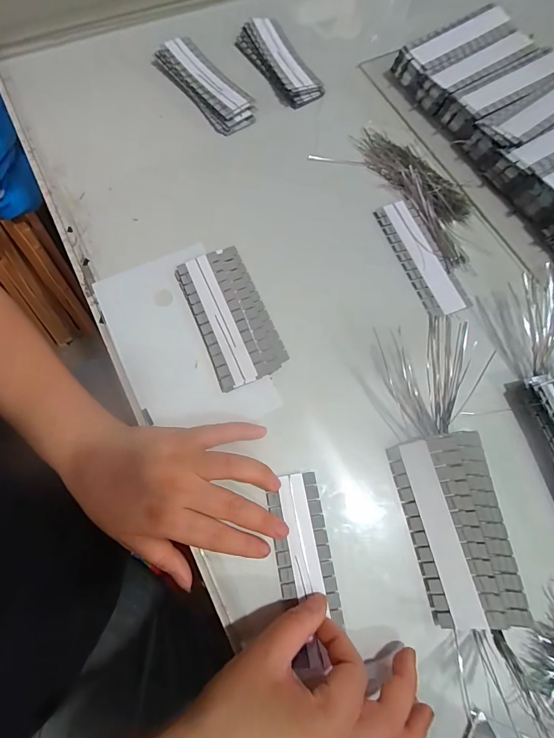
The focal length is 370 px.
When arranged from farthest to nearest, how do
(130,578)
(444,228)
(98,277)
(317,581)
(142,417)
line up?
(130,578) > (444,228) > (98,277) > (142,417) > (317,581)

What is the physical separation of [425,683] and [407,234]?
0.363 meters

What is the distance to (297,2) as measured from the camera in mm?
496

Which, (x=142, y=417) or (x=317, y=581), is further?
(x=142, y=417)

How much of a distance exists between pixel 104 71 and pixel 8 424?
41.6cm

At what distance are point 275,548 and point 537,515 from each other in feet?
0.665

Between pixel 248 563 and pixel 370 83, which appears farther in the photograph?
pixel 370 83

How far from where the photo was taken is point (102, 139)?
393 millimetres

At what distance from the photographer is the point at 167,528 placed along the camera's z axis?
0.772 ft

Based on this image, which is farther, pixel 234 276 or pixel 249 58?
pixel 249 58

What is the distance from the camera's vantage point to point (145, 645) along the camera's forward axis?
0.357m

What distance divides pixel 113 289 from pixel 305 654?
33.0 centimetres

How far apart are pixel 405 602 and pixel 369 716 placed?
7.6 centimetres

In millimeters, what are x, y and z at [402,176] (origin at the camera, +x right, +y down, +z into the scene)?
(124, -193, 383)

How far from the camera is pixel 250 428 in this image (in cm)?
28.0

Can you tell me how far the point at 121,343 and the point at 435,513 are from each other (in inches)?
11.29

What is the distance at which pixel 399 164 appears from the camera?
0.386 meters

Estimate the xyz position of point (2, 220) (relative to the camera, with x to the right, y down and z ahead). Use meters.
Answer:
(-0.528, -0.282, 0.674)

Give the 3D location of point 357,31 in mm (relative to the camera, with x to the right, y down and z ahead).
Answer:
(119, -512, 581)

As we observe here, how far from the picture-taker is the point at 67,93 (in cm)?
40.8

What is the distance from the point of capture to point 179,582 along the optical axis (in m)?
0.255

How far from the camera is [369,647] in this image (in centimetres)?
25.3

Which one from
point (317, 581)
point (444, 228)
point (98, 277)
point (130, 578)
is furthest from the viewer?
point (130, 578)
